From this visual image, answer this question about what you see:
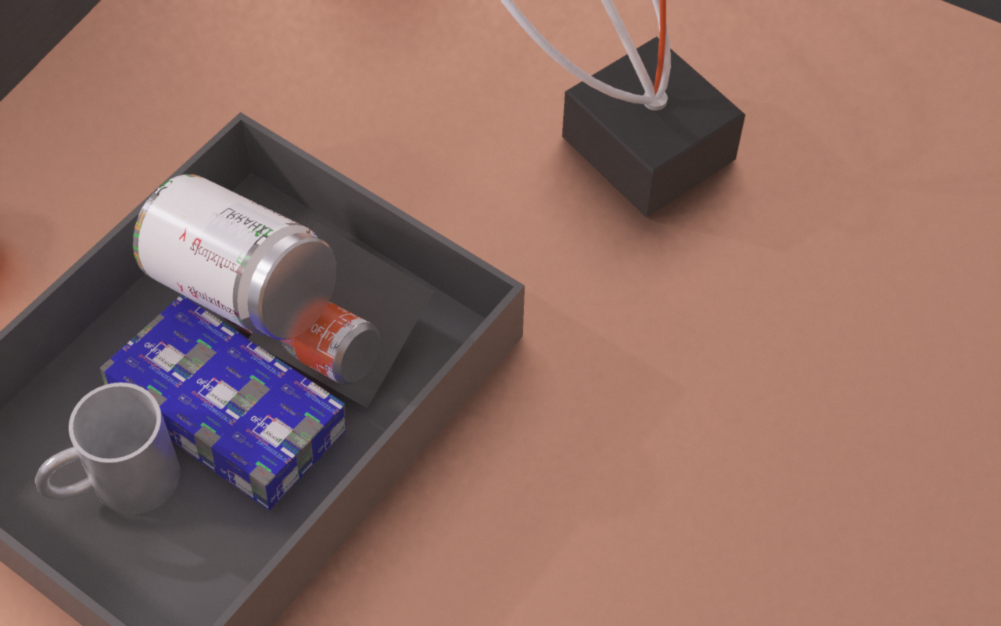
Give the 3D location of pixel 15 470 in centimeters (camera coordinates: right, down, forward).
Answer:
(-38.0, 12.3, 120.5)

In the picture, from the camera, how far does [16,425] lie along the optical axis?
48.33 inches

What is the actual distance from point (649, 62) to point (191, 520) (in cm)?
56.1

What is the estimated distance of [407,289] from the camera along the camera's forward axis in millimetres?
1243

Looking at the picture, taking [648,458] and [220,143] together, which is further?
[220,143]

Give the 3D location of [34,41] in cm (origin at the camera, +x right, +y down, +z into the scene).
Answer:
(-58.3, -33.9, 192.9)

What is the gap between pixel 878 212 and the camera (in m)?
1.355

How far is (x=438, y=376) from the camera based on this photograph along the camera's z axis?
1172 millimetres

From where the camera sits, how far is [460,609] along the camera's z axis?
3.767ft

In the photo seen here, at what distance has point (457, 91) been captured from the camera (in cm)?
142.9

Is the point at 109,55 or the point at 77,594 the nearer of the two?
the point at 77,594

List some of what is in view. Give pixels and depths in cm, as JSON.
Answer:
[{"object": "jar", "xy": [235, 257], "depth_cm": 113.7}]

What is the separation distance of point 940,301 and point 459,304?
40.7 centimetres

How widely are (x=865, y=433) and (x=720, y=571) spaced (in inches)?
6.81

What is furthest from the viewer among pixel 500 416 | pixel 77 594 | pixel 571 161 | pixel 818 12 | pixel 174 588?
pixel 818 12

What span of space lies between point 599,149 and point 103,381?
46.6 cm

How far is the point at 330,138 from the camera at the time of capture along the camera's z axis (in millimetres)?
1396

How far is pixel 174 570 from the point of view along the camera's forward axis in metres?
1.160
